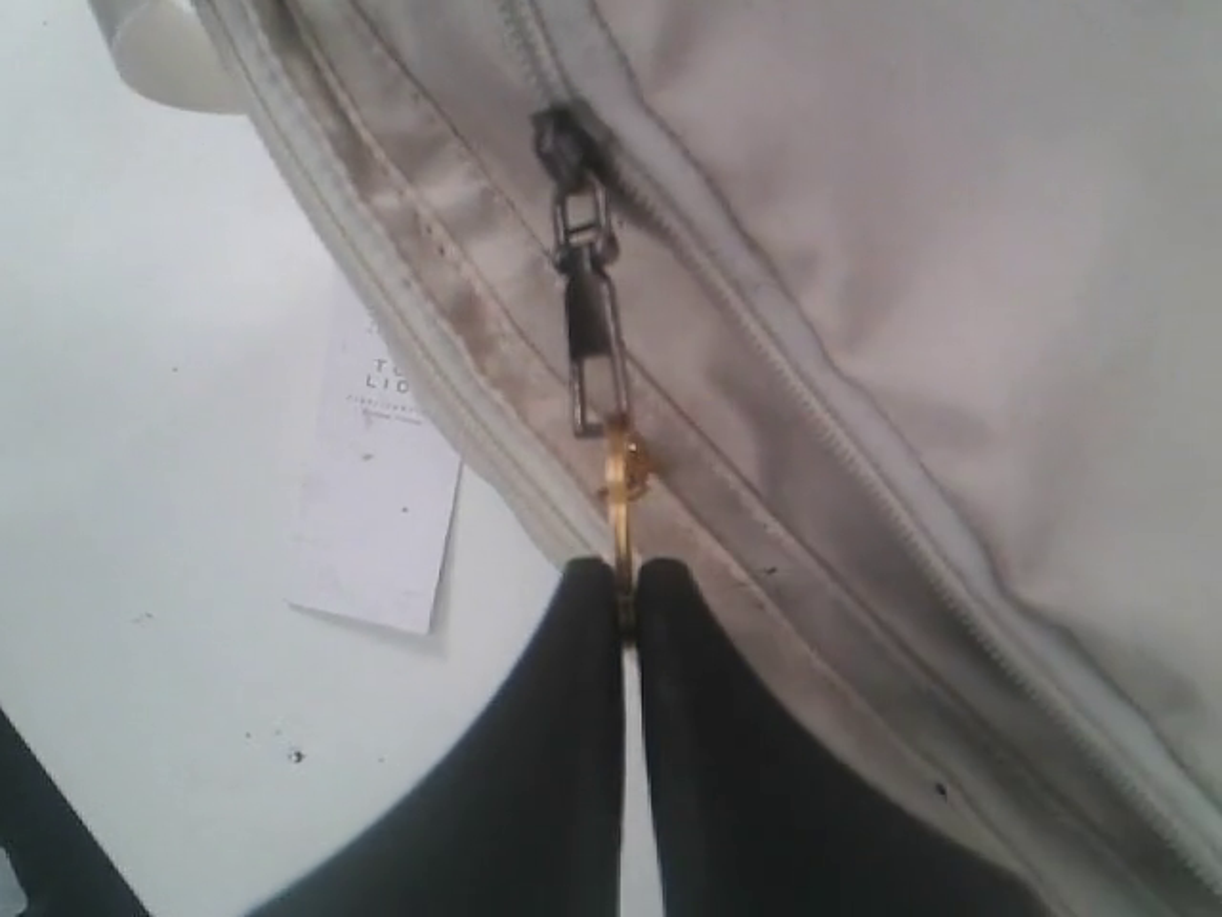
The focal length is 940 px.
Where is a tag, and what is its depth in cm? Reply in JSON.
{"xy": [379, 488], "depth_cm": 29.3}
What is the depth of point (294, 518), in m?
0.297
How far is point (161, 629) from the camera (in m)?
0.305
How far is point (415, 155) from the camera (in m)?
0.152
